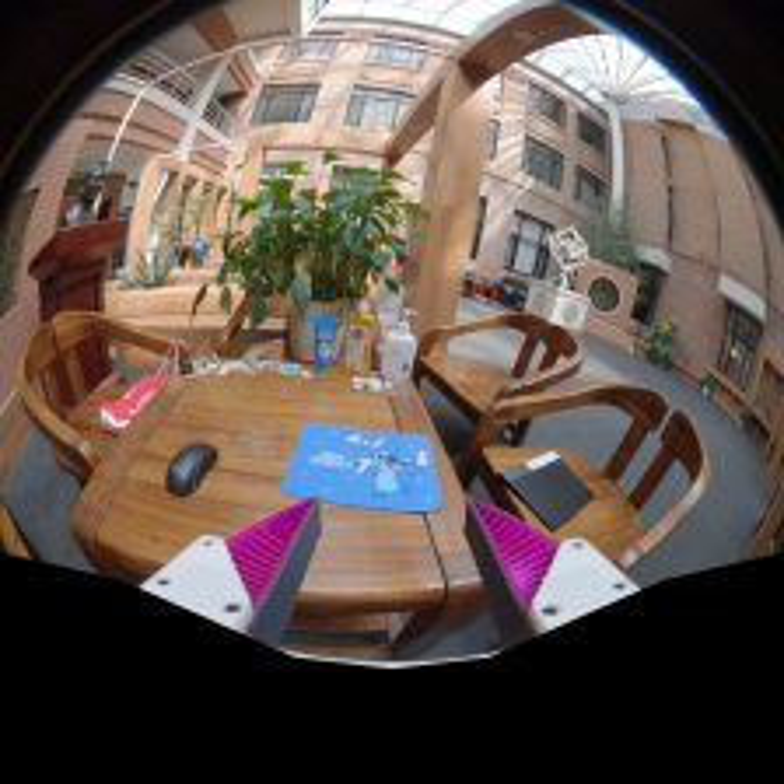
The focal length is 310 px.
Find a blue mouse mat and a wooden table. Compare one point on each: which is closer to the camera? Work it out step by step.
Blue mouse mat: pixel (365, 463), depth ≈ 53.0 cm
Wooden table: pixel (211, 509), depth ≈ 36.6 cm
Compare the depths: 36.6 < 53.0
Answer: wooden table
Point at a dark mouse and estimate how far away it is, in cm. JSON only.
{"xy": [190, 467], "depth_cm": 38.9}
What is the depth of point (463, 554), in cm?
38.0
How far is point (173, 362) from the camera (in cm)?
87.8
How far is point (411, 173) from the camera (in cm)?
563.8
